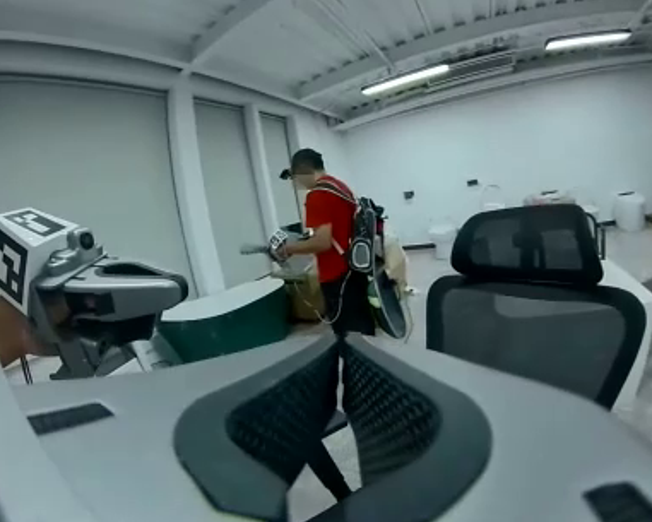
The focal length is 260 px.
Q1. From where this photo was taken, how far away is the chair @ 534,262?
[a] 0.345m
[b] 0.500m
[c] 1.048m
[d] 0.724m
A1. b

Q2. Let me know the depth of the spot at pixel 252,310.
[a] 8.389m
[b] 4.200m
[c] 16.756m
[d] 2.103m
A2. d

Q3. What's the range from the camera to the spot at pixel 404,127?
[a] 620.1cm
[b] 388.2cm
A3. b

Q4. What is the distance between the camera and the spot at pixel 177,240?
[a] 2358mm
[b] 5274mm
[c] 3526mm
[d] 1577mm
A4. a

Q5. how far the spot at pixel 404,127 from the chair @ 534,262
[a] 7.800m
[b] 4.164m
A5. b

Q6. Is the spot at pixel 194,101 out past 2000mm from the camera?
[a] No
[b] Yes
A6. b

